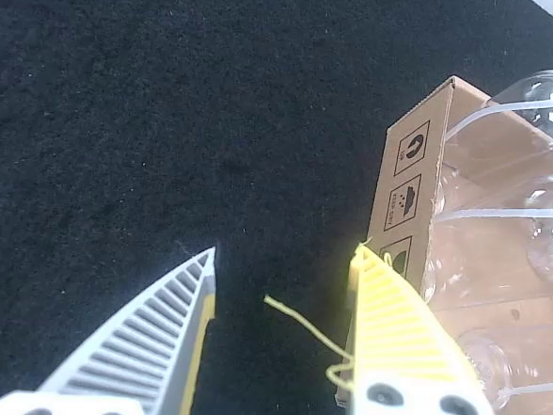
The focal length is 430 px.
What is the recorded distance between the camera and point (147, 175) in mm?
179

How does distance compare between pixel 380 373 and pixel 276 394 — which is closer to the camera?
pixel 380 373

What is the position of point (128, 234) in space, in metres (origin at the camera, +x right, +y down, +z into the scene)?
(-0.059, 0.011, 0.169)

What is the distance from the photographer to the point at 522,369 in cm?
21.8

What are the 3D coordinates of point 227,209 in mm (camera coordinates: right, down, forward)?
(-22, 1, 188)

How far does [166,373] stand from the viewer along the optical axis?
0.09m

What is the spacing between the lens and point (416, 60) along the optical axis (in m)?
0.27

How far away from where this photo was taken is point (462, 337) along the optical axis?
0.693ft

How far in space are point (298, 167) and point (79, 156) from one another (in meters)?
0.10

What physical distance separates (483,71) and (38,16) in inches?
10.39

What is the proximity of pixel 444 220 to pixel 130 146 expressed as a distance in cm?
16.3

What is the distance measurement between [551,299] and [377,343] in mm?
194

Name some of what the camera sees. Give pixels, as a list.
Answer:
- loose yellow thread [309,327]

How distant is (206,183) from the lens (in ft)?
0.62

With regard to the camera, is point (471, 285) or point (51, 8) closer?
point (51, 8)

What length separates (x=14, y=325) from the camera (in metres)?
0.15

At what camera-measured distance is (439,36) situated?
283mm
